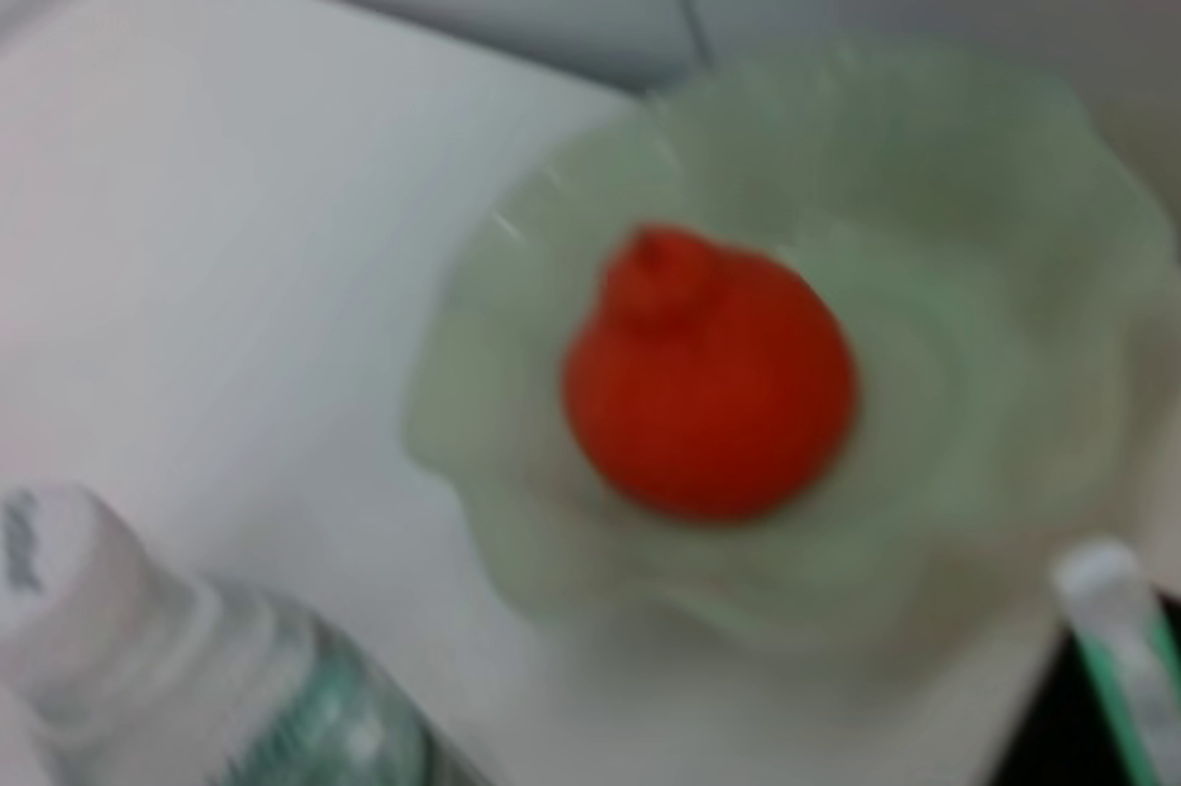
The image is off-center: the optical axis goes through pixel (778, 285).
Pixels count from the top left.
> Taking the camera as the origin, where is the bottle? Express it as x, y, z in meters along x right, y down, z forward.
[-0.108, 0.075, 0.258]
